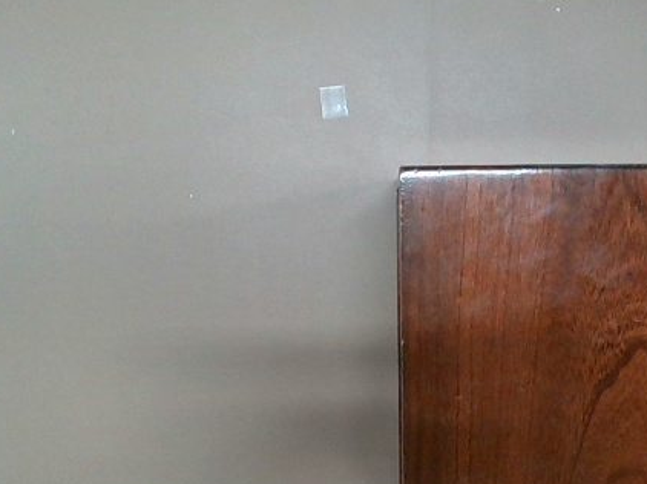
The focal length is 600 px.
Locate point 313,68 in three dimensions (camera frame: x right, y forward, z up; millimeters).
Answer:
(-8, 585, 165)

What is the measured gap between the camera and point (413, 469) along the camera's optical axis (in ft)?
1.262

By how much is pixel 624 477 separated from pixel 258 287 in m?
0.371

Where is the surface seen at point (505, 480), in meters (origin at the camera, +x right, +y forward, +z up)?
(0.122, 0.379, -0.160)

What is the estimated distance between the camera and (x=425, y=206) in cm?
37.5

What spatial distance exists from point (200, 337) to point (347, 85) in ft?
0.953

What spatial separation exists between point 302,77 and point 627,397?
40.4 centimetres

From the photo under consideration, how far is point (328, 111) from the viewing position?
0.586 meters

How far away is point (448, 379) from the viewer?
14.92 inches

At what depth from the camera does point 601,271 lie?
1.199 feet

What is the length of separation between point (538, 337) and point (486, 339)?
34 millimetres

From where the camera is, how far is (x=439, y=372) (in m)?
0.379

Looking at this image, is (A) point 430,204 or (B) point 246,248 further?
(B) point 246,248

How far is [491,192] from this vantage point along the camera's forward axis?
370 millimetres

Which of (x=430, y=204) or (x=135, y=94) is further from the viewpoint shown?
(x=135, y=94)

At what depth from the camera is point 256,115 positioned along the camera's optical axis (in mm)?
593

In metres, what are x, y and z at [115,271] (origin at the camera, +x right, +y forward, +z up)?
(-0.207, 0.617, -0.031)

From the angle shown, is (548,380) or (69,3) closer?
(548,380)

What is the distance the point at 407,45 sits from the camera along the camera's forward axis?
1.888ft

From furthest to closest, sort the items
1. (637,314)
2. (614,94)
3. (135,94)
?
(135,94), (614,94), (637,314)

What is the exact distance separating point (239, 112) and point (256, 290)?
0.174 m

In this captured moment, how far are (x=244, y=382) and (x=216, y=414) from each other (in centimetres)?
4.6

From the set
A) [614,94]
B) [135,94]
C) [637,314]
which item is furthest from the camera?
[135,94]
